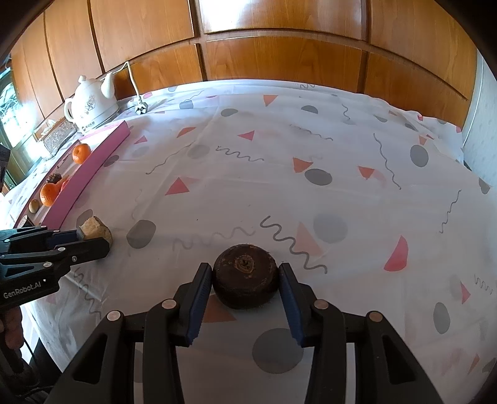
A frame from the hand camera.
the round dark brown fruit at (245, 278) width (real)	3.8 cm
